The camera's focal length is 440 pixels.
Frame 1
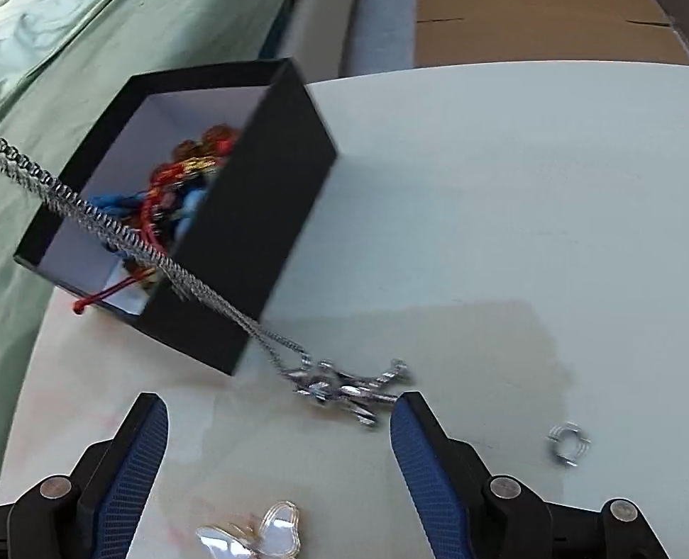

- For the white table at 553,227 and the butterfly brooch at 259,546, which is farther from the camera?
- Probably the white table.
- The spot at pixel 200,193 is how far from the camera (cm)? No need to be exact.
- It's about 17 centimetres away.
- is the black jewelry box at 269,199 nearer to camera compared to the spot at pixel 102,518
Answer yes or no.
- No.
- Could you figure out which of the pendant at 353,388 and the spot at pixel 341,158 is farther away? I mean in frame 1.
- That's the spot at pixel 341,158.
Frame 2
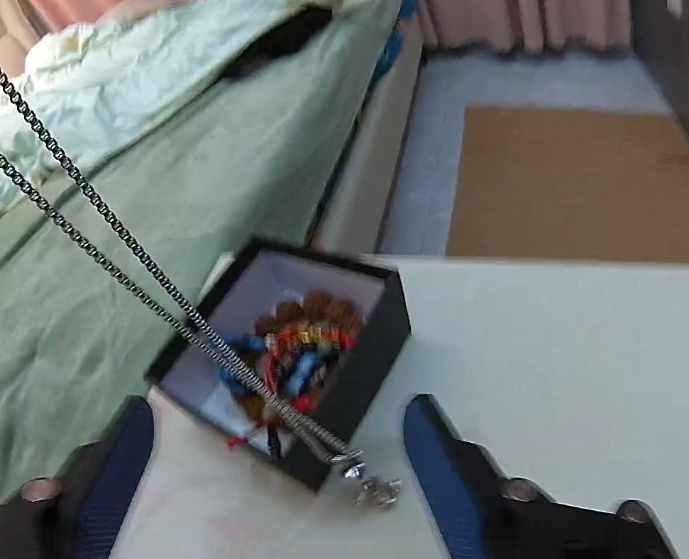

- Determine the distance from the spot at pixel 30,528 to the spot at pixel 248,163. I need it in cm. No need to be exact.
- roughly 45 centimetres
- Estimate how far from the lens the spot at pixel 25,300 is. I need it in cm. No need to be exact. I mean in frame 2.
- Looks like 41 centimetres.
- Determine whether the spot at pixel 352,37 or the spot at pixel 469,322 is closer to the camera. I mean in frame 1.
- The spot at pixel 469,322 is closer.
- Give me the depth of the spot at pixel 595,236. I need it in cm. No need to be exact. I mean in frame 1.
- I'd estimate 15 centimetres.
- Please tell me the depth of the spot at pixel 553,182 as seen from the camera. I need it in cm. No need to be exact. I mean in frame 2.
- Approximately 93 centimetres.
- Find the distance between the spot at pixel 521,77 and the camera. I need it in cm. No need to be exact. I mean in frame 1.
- Estimated at 19 centimetres.
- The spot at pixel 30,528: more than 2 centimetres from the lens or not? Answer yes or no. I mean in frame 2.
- Yes.
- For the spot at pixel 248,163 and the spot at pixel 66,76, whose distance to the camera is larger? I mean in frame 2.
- The spot at pixel 66,76, it's more distant.
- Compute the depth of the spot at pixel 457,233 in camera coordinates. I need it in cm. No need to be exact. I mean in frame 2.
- Depth: 91 centimetres.
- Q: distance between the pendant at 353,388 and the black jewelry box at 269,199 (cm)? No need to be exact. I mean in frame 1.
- Approximately 8 centimetres.
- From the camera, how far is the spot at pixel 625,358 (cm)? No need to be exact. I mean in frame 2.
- Around 21 centimetres.
